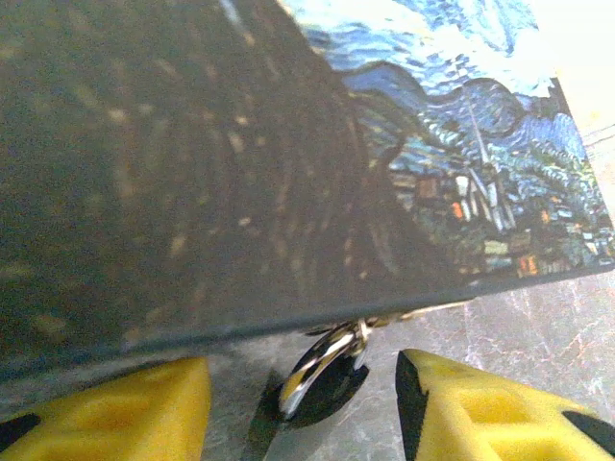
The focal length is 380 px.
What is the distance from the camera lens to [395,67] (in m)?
0.07

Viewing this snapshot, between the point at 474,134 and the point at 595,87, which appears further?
the point at 595,87

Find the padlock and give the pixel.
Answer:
[325,370]

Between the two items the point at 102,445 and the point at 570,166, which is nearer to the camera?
the point at 102,445

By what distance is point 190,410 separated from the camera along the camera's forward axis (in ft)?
0.24

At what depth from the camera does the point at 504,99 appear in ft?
0.29

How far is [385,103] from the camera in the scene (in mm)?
61

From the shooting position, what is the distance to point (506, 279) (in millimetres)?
68

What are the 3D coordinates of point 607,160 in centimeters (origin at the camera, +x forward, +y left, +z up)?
(46.7, -38.0, 8.8)

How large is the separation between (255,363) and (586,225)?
98mm

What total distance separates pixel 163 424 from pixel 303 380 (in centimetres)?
4.2

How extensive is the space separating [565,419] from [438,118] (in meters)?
0.05

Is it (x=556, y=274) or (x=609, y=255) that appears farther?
(x=609, y=255)

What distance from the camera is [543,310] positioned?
0.773 feet

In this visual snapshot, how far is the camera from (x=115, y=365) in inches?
3.57

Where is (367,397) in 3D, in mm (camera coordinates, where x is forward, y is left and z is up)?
(133, -23, -59)

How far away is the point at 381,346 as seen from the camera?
0.14m

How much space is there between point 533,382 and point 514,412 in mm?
169
